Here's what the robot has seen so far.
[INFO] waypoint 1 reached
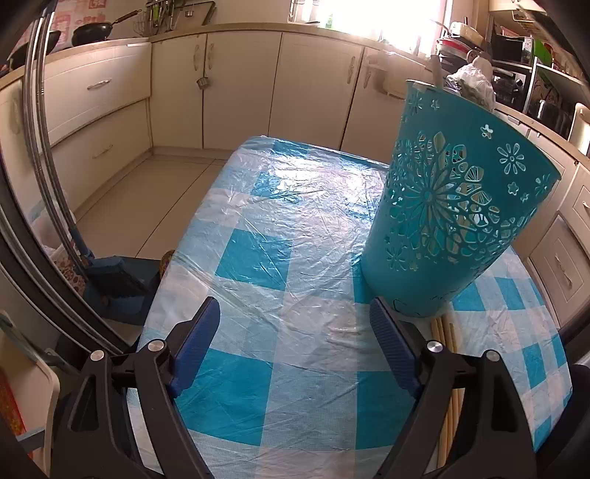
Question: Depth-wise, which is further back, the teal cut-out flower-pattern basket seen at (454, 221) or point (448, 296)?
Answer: point (448, 296)

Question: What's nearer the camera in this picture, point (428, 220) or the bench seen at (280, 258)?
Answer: point (428, 220)

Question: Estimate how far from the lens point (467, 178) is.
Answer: 8.4 centimeters

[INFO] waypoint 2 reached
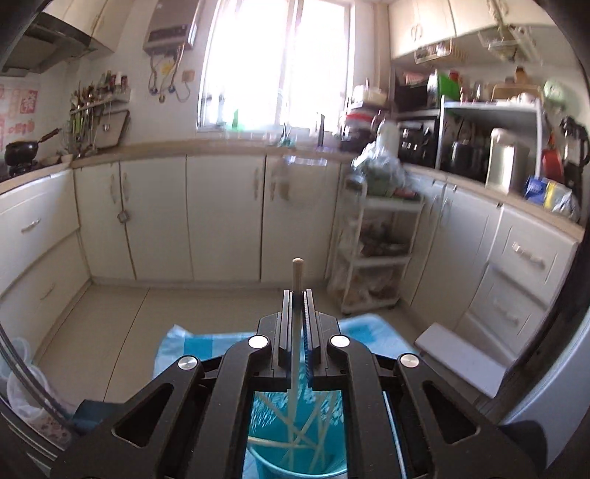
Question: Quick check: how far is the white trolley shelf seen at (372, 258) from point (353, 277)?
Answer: 14.7 centimeters

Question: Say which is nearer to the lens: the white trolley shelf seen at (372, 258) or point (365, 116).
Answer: the white trolley shelf seen at (372, 258)

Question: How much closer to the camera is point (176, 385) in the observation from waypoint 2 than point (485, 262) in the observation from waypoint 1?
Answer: 5.3 centimeters

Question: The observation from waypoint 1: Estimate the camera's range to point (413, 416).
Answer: 4.1 centimeters

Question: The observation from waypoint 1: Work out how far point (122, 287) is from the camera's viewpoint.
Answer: 39.5 centimeters

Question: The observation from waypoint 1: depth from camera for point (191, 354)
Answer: 7.6 centimeters

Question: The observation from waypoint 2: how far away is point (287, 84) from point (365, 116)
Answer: 62.2 centimeters

